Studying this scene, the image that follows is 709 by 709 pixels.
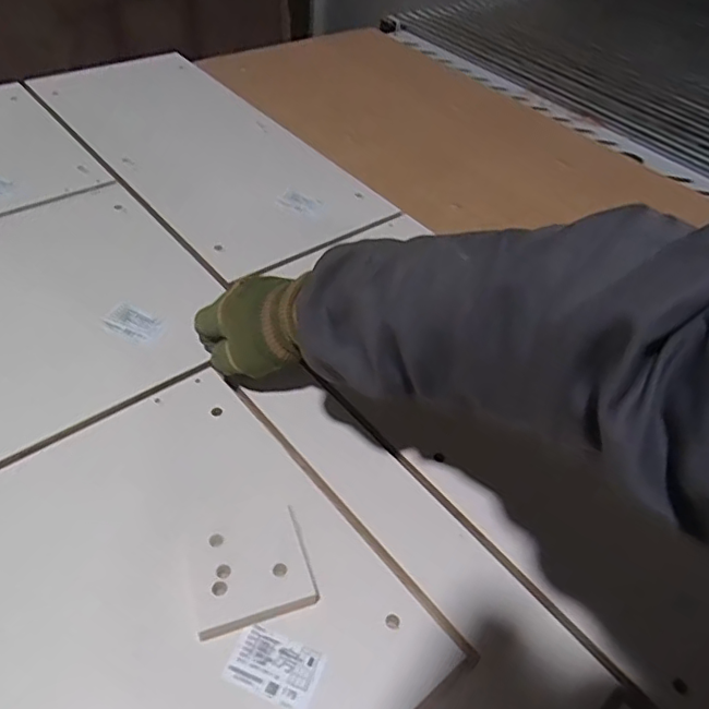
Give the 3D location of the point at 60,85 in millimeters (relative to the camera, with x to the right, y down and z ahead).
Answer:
(-461, -421, 961)

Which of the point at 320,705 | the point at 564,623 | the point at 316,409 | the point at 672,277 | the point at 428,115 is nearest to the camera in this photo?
the point at 672,277

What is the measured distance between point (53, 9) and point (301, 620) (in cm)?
260.9

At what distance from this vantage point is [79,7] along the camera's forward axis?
92.90 inches

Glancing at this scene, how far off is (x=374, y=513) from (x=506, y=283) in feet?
0.843

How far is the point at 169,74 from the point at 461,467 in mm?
881

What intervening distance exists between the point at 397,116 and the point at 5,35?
185.0cm

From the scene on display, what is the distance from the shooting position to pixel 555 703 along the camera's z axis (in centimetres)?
40.3

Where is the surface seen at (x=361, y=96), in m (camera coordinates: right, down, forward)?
(0.012, -0.451, 1.072)

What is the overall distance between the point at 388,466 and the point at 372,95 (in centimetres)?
77.9

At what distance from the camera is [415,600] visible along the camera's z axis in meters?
0.442

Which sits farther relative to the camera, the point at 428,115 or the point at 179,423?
the point at 428,115

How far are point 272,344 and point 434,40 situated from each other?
1.151m

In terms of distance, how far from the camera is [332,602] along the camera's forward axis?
432 mm

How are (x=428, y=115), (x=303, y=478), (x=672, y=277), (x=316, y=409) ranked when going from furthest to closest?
1. (x=428, y=115)
2. (x=316, y=409)
3. (x=303, y=478)
4. (x=672, y=277)

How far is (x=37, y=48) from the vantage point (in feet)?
7.397

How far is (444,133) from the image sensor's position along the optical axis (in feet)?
3.251

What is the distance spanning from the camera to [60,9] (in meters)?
2.310

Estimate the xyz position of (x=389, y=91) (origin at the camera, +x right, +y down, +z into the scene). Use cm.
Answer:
(6.3, -46.6, 108.2)

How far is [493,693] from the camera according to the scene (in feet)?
1.302

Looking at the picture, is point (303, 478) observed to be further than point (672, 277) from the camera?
Yes

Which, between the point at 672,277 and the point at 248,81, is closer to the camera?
the point at 672,277

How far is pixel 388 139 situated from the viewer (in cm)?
98.0
